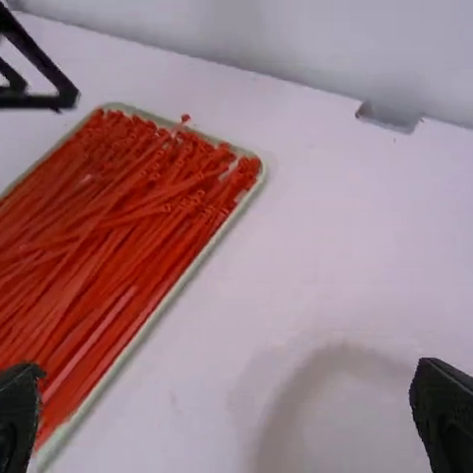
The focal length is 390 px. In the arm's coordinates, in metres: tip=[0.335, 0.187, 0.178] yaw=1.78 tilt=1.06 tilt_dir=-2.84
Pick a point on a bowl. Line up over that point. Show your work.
Bowl: at (333, 404)
Spot straight below the gripper: (282, 460)
Error right in the image ≈ 0.040 m
Error up in the image ≈ 0.035 m
Image right, in the arm's axes = (cos(yaw), sin(yaw)) = (cos(1.78), sin(1.78)) = (-0.208, 0.978)
Image up, in the arm's axes = (-sin(yaw), cos(yaw)) = (-0.978, -0.208)
Move = error right × image right + error up × image up = 0.040 × (-0.208, 0.978) + 0.035 × (-0.978, -0.208) = (-0.043, 0.032) m
Goal = tip + move = (0.335, 0.187) + (-0.043, 0.032) = (0.292, 0.219) m
Distance to move = √((-0.043)² + 0.032²) = 0.054 m
Lined up before moving (within 0.02 m)? 0.054 ≥ 0.02, so no
